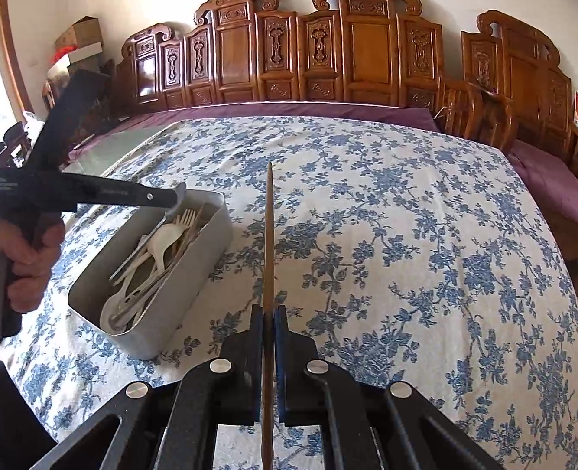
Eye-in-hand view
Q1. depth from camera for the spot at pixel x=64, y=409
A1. About 6.2 in.

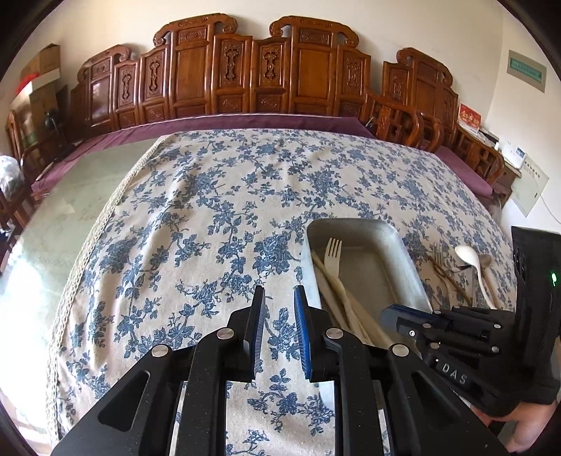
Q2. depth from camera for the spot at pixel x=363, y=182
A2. About 16.4 in.

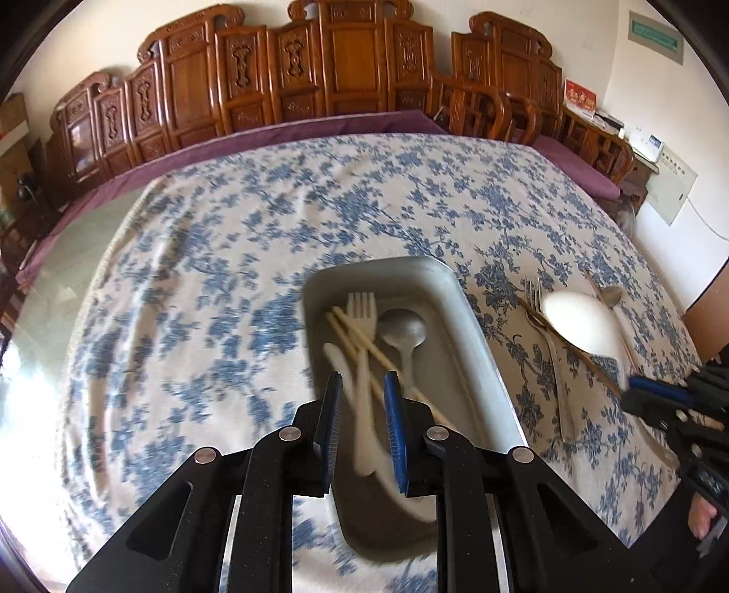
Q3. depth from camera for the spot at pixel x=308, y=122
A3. About 35.5 in.

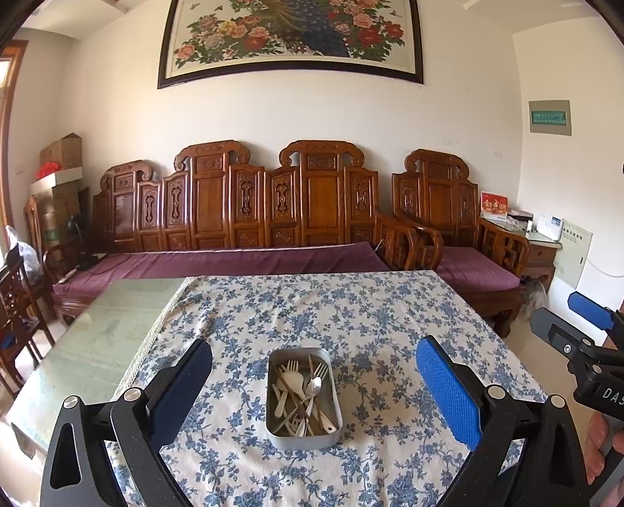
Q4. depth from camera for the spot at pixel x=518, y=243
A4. About 46.6 in.

